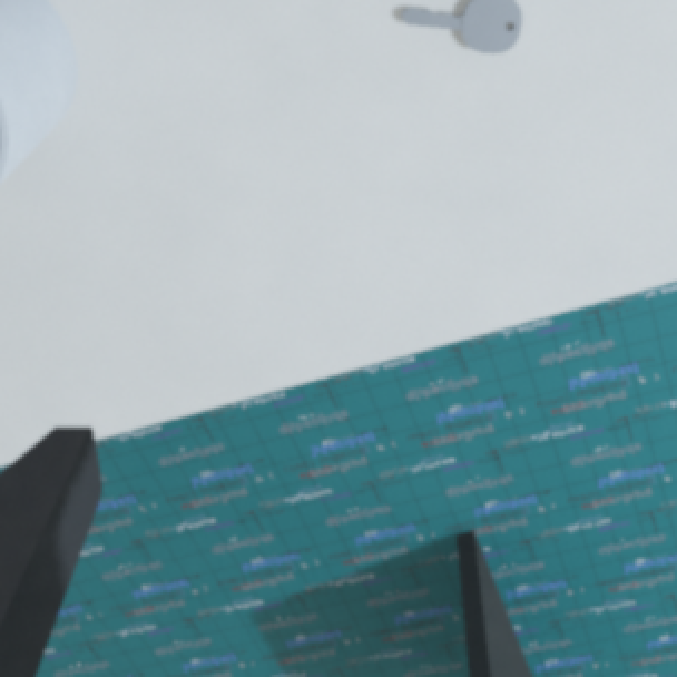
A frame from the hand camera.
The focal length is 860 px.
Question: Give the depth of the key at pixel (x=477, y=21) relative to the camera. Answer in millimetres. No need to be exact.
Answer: 349

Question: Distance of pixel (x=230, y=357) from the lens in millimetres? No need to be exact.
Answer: 461

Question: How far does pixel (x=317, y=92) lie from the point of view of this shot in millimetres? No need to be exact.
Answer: 375

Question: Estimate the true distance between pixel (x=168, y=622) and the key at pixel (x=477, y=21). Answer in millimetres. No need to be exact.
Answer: 1694

